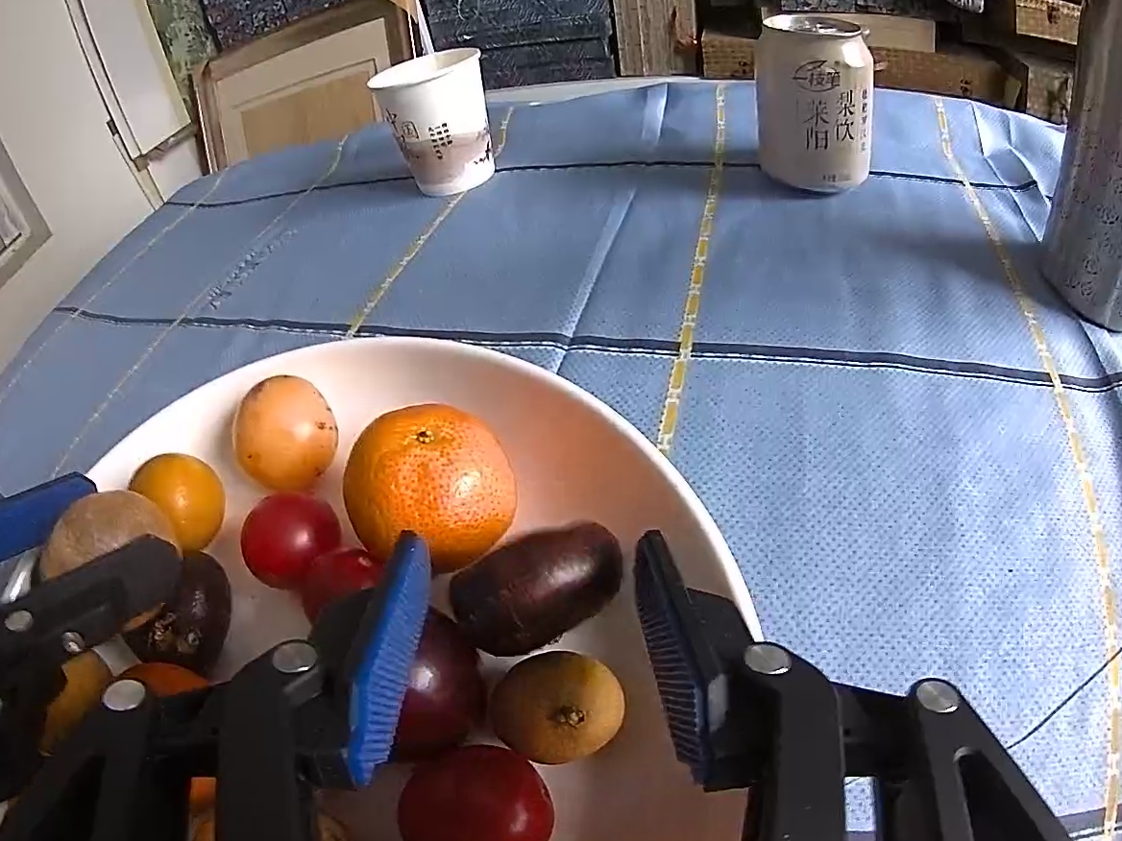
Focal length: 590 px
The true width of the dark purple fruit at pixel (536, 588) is 2 cm.
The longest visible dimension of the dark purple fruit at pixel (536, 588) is 4 cm.
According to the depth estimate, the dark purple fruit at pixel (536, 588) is 11 cm from the camera.
